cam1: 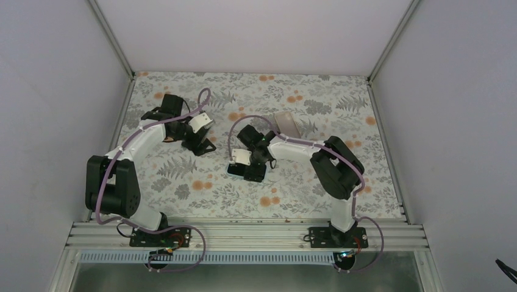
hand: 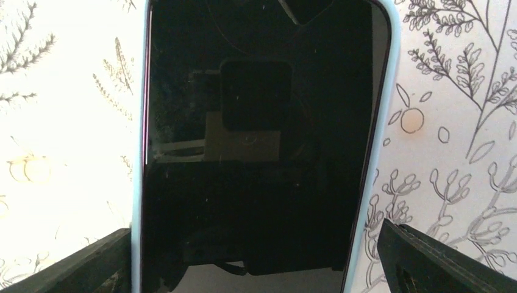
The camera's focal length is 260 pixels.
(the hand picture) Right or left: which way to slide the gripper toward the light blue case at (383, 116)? Right.
